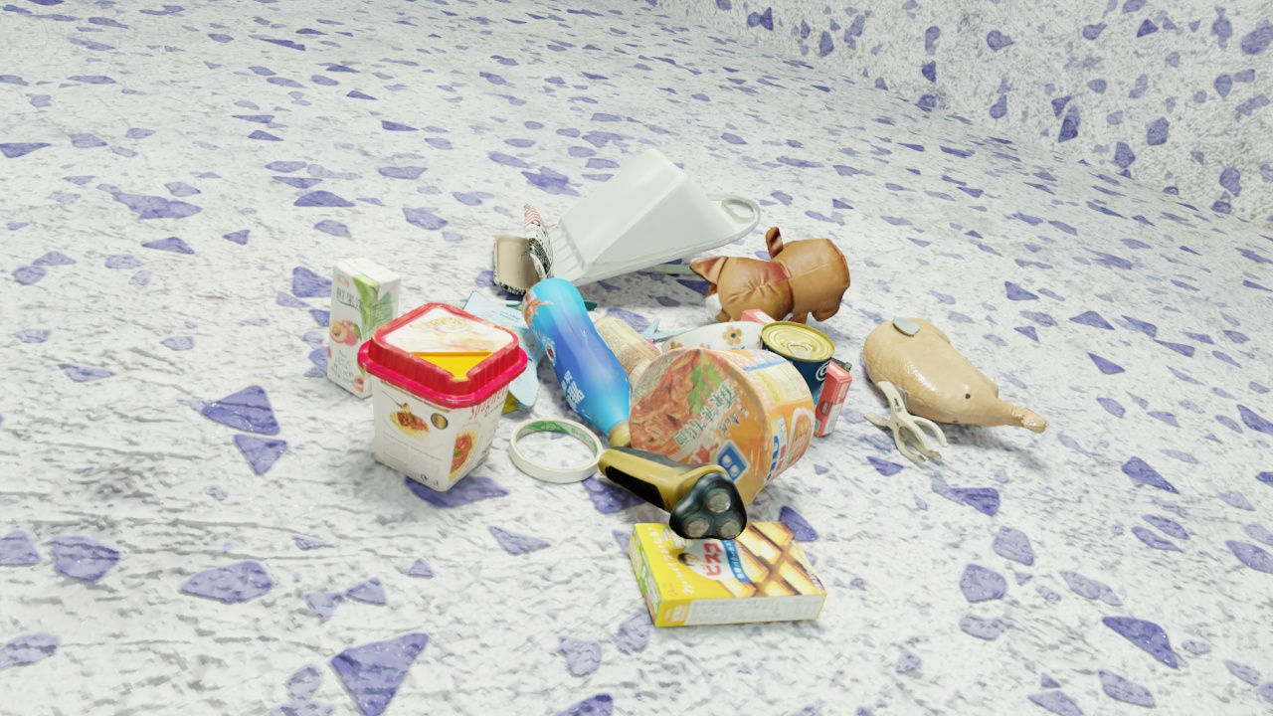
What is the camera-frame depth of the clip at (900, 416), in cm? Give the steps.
Edge pixels: (878, 382), (947, 446)
Real size across the line of sight ≈ 10.2 cm
Size in pixels = √((947 - 878)² + (446 - 382)²) = 94 px
Focal length ≈ 910 px
Distance = focal length × real size / size in pixels = 910 × 10.2 / 94 = 98.7 cm
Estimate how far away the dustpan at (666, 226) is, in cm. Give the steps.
Edge pixels: (551, 265), (759, 206)
Real size across the line of sight ≈ 28.5 cm
Size in pixels = √((759 - 551)² + (265 - 206)²) = 216 px
Distance = focal length × real size / size in pixels = 910 × 28.5 / 216 = 120.1 cm
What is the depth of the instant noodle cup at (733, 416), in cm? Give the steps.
Edge pixels: (629, 425), (814, 425)
Real size across the line of sight ≈ 16.8 cm
Size in pixels = 814 - 629 = 185 px
Distance = focal length × real size / size in pixels = 910 × 16.8 / 185 = 82.6 cm
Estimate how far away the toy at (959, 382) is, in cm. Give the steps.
Edge pixels: (900, 318), (1042, 432)
Real size across the line of sight ≈ 20.9 cm
Size in pixels = √((1042 - 900)² + (432 - 318)²) = 182 px
Distance = focal length × real size / size in pixels = 910 × 20.9 / 182 = 104.5 cm
